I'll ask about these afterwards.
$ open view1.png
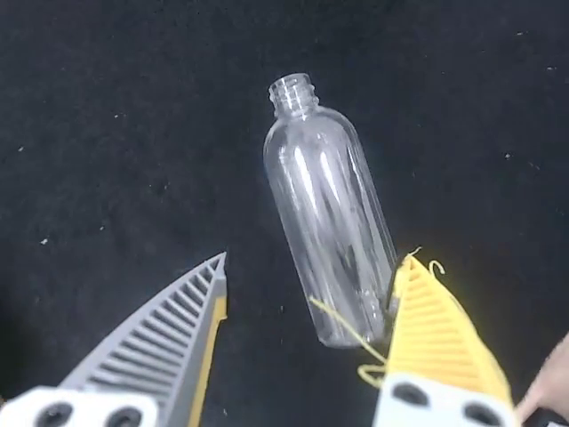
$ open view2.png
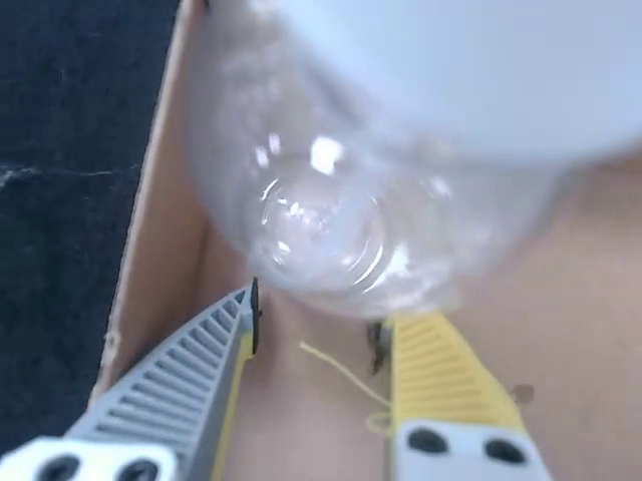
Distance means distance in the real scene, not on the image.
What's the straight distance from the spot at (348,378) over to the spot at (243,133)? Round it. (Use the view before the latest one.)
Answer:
It's about 5in.
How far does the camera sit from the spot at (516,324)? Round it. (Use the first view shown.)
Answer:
Maybe 8in.
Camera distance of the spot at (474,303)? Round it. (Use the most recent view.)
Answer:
Maybe 6in.
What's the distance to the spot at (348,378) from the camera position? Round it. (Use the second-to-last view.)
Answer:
Approximately 8in.
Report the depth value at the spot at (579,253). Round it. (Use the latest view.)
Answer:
Roughly 5in from the viewpoint.
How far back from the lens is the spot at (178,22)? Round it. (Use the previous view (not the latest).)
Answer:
Approximately 8in.
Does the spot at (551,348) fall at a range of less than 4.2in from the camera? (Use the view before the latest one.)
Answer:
No.
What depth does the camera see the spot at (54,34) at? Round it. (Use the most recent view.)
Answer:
Estimated at 5in.
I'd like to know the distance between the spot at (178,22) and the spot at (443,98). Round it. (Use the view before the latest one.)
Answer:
It's about 6in.
